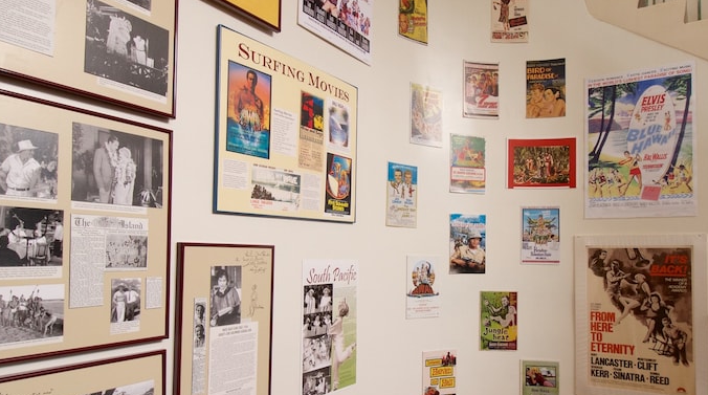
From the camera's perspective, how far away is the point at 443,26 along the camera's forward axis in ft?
12.5

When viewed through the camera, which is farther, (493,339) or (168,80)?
(493,339)

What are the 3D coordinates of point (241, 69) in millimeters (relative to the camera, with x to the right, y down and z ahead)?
(-506, -574, 2394)

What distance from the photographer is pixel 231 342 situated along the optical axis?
2.25 metres

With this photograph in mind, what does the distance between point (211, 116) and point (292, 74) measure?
0.59 meters

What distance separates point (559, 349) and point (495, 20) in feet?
8.26

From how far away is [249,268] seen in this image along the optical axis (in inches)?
93.3

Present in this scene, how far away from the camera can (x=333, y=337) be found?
286cm

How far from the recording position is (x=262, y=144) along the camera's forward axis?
2.47 metres

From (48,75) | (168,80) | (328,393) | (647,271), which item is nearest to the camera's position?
(48,75)

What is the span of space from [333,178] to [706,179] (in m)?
2.46

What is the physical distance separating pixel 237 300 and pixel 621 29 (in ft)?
10.7

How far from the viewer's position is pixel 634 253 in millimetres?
3377

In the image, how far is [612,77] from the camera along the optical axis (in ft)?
11.9

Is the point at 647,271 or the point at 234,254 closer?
the point at 234,254

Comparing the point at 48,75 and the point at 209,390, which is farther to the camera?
the point at 209,390

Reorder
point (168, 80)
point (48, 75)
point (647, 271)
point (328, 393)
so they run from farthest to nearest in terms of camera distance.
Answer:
1. point (647, 271)
2. point (328, 393)
3. point (168, 80)
4. point (48, 75)

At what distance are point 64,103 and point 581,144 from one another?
3.26 m

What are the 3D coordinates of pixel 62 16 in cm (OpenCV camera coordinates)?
(-93, -57, 173)

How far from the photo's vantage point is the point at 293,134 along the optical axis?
8.65ft

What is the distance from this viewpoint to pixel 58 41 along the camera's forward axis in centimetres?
171

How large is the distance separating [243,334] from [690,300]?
286 cm

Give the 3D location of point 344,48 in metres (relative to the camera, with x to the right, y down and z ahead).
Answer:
(-0.05, -0.86, 3.06)
